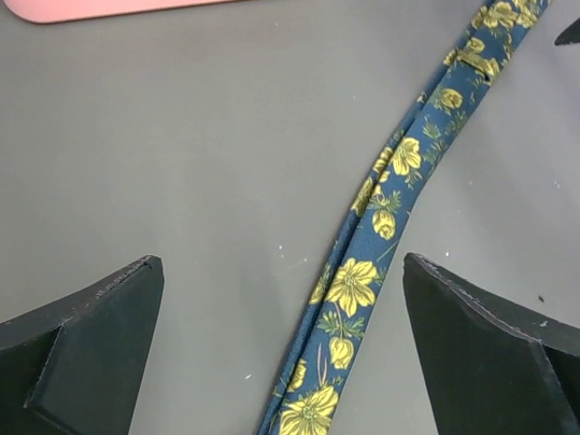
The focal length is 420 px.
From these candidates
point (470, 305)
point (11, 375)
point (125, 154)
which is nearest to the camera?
point (11, 375)

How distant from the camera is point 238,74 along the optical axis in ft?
1.16

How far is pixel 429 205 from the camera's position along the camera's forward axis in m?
0.37

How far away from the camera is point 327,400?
0.28 meters

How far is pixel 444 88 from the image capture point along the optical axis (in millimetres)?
412

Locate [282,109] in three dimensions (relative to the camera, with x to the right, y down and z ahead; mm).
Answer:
(-7, -92, 358)

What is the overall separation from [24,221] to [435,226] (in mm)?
315

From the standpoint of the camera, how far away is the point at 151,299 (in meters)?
0.14

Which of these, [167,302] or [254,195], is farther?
[254,195]

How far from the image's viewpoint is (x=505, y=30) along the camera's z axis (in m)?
0.47

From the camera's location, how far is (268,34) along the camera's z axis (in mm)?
380

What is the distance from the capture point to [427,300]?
125mm

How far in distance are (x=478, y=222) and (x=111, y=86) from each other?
332mm

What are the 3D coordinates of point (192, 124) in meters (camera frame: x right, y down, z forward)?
(-0.077, -0.073, 0.326)

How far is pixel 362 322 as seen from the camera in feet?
0.99

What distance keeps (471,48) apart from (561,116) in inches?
5.21

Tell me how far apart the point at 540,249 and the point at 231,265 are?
0.29 m

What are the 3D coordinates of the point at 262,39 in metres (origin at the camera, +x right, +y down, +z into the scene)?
(-0.025, -0.161, 0.376)

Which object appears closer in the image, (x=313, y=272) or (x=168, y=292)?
(x=168, y=292)

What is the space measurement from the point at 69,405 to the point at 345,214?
27.6 cm

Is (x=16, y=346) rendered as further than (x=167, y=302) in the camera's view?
No

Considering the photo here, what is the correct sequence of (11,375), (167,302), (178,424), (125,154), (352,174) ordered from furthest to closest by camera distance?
1. (352,174)
2. (125,154)
3. (167,302)
4. (178,424)
5. (11,375)

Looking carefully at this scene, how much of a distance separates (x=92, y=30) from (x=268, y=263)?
231 millimetres
